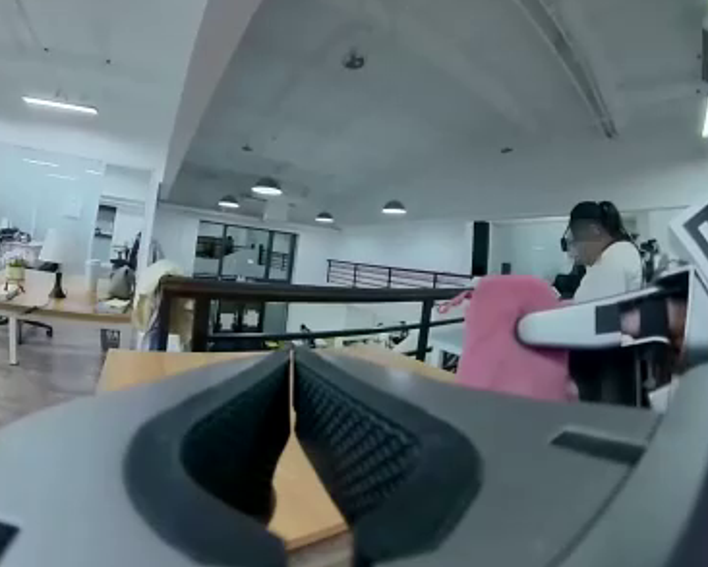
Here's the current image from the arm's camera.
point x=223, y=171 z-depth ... 5.705 metres
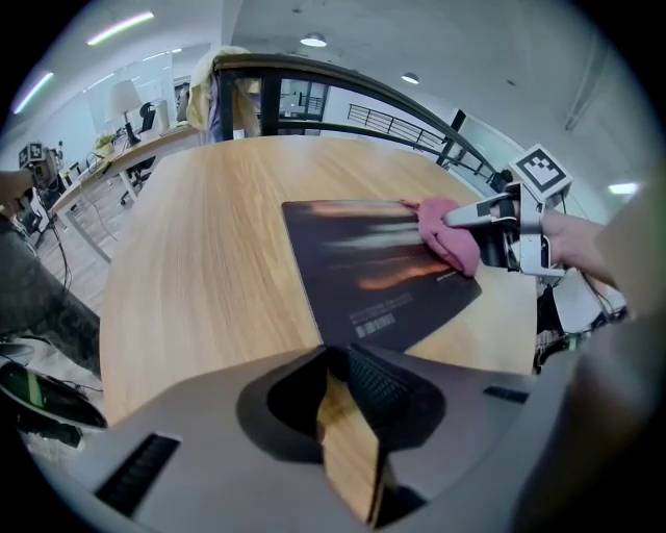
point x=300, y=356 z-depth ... 0.089 metres
